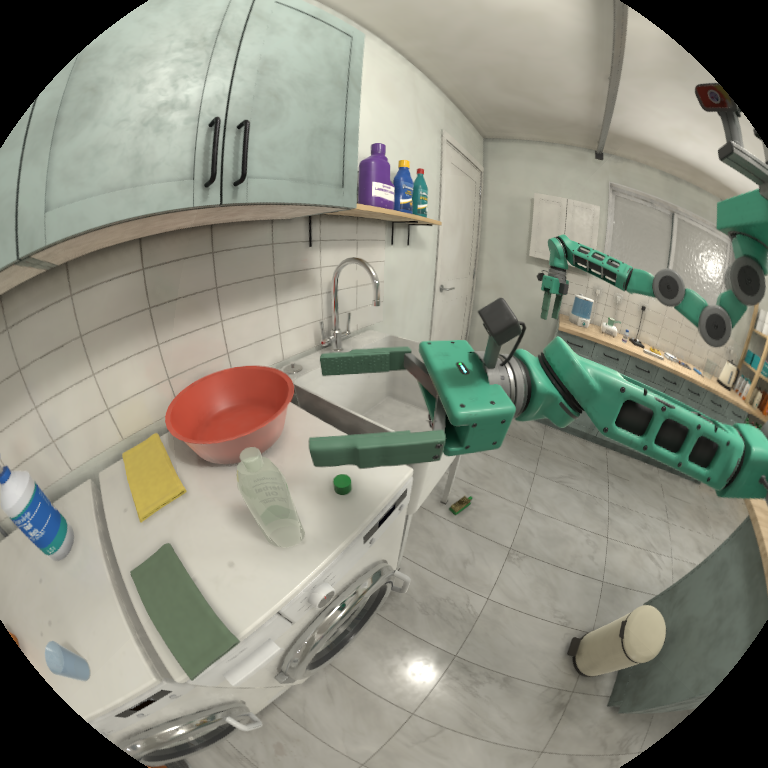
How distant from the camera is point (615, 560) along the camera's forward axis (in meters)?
0.892

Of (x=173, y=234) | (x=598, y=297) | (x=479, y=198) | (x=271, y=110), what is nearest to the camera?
(x=271, y=110)

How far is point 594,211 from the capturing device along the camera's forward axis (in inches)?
52.68

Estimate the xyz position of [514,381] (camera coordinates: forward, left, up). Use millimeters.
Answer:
(214, -112, 2)

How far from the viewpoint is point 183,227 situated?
454 mm

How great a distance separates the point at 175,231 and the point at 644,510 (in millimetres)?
2733

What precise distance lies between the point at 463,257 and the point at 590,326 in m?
1.208

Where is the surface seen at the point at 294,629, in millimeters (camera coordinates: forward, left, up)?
(343, 169, -463)

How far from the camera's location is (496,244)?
208.9 centimetres

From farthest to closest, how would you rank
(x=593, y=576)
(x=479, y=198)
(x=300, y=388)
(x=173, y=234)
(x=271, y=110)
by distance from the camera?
(x=479, y=198) > (x=593, y=576) > (x=300, y=388) > (x=173, y=234) > (x=271, y=110)

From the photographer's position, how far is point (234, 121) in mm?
261

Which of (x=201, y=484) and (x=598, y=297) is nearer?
(x=201, y=484)

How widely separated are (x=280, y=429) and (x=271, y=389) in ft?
0.511

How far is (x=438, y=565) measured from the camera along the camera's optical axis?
42.09 inches

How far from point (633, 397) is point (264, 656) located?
0.603m

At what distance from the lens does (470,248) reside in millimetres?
2061

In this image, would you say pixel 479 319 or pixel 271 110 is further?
pixel 479 319

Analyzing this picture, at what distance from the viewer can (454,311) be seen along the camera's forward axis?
2151 millimetres

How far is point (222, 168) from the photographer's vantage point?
30.1 cm

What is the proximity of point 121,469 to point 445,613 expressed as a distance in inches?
50.19

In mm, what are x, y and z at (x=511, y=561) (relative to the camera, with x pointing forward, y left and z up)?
(1047, -635, -884)

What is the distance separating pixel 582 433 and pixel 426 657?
2000mm
